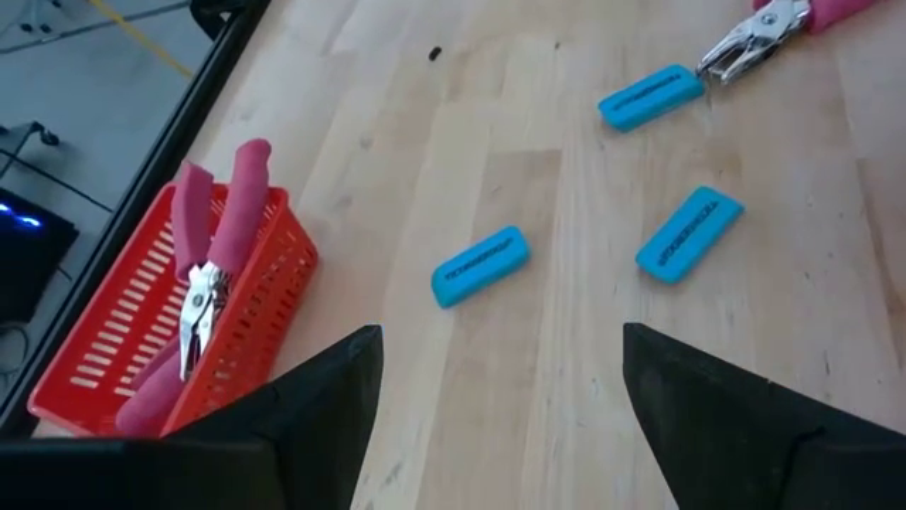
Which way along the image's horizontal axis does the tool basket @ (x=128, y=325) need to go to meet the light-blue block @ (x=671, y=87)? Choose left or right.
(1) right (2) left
1
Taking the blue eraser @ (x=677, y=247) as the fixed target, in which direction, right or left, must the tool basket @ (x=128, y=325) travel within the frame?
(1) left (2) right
2
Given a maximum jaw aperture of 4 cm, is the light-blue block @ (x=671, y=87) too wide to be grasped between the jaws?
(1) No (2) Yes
1
